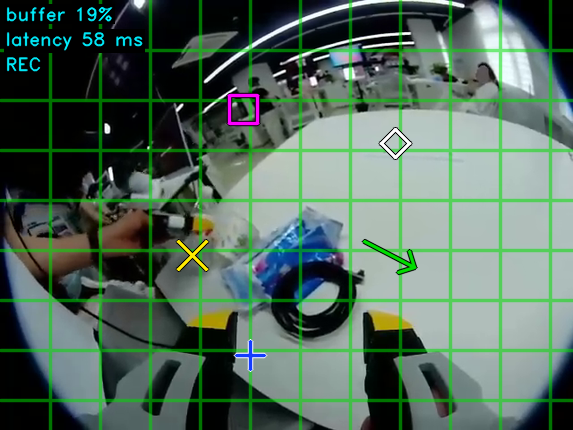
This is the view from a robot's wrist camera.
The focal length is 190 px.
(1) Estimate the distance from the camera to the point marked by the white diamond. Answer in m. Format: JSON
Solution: {"result_m": 0.498}
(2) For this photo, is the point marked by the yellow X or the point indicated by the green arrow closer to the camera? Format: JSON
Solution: {"result": "point indicated by the green arrow"}
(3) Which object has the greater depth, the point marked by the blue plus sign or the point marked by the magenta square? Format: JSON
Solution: {"result": "point marked by the magenta square"}
